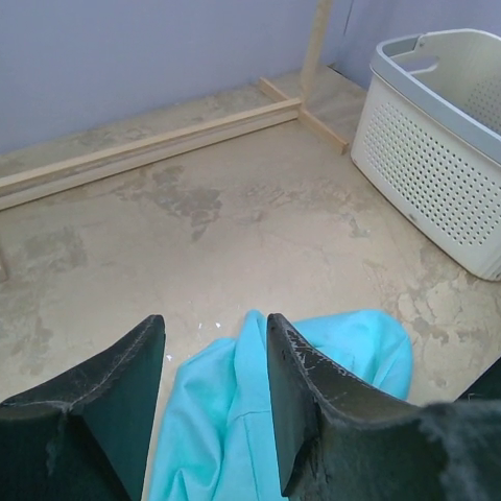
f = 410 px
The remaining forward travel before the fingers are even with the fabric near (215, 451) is 4 centimeters.
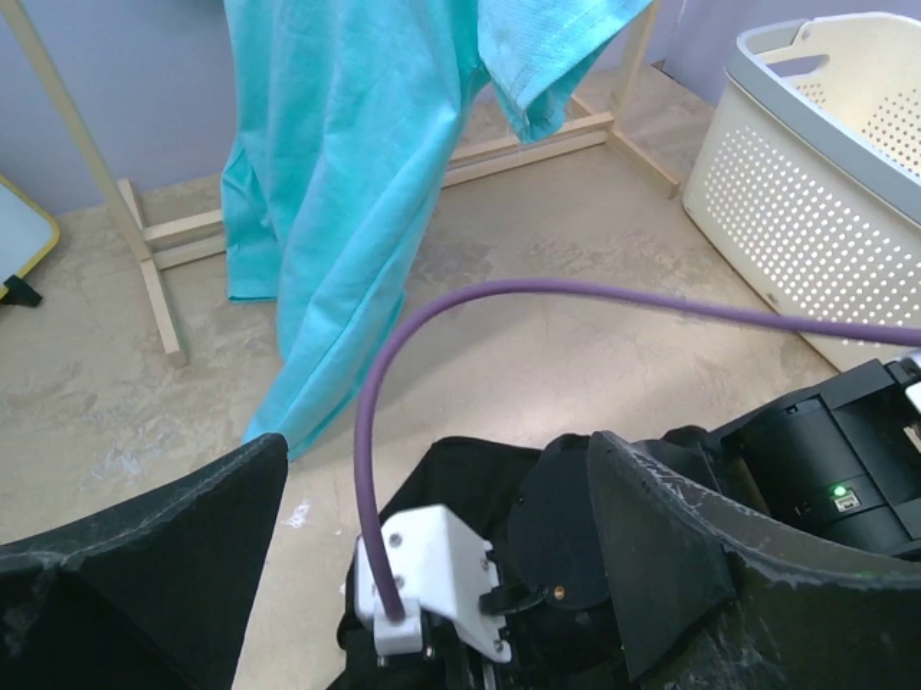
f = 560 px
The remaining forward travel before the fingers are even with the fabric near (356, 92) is 30 centimeters.
